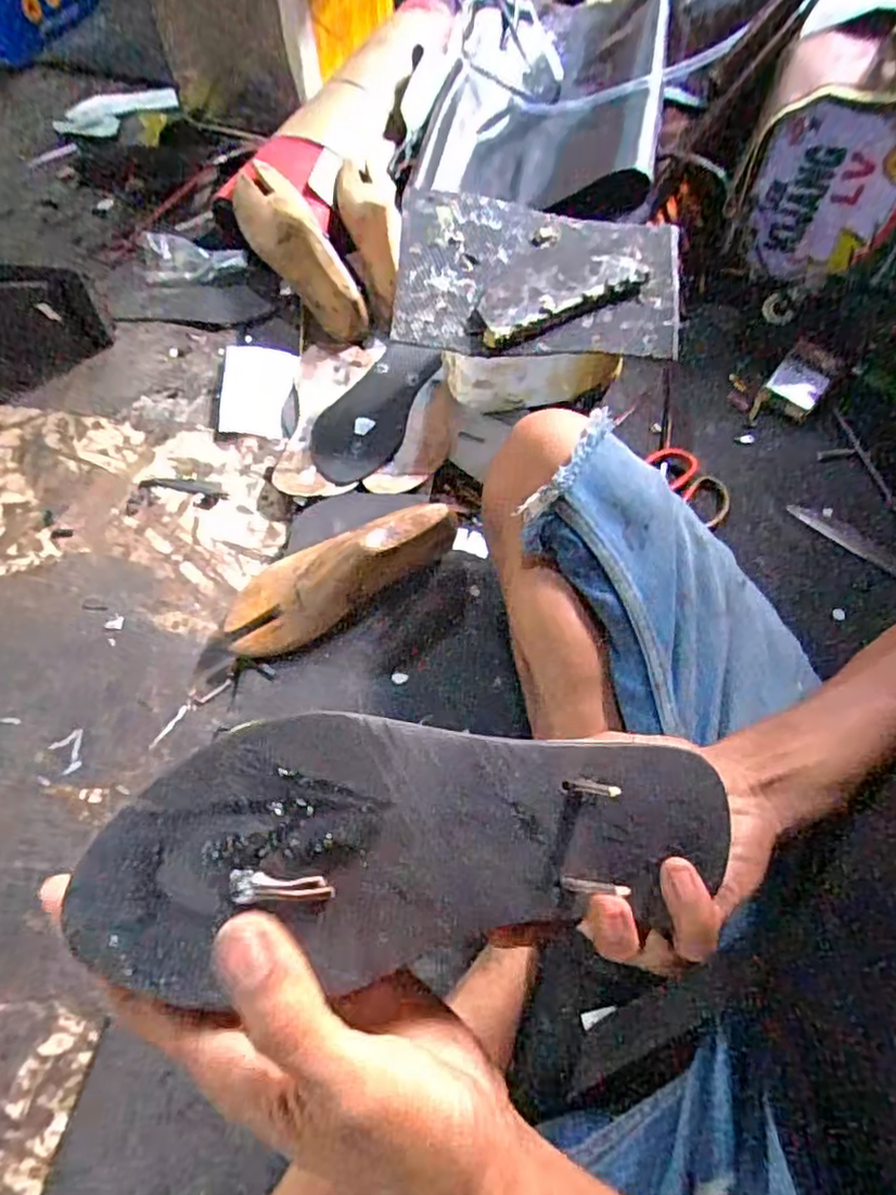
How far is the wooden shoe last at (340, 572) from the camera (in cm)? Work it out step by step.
Edge pixels: (226, 644), (452, 508)
Physical size ≈ 23.6 cm
Size in pixels = √((452 − 226)² + (644 − 508)²) = 264 px
Focal length ≈ 670 px
Distance from the camera = focal length × physical size / size in pixels = 670 × 23.6 / 264 = 59.9 cm
